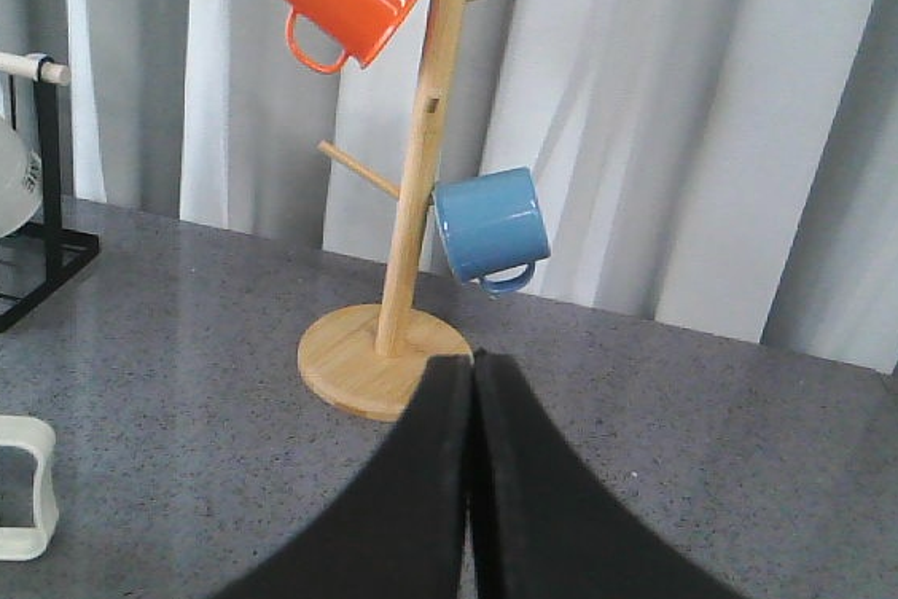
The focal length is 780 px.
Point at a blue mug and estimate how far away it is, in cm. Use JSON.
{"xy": [491, 223], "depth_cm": 50.9}
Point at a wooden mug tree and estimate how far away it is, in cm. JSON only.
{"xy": [363, 356], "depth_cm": 56.4}
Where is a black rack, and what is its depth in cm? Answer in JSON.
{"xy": [69, 249], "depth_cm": 63.5}
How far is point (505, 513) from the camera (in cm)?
7.4
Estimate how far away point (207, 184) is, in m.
0.703
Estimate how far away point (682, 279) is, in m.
0.686
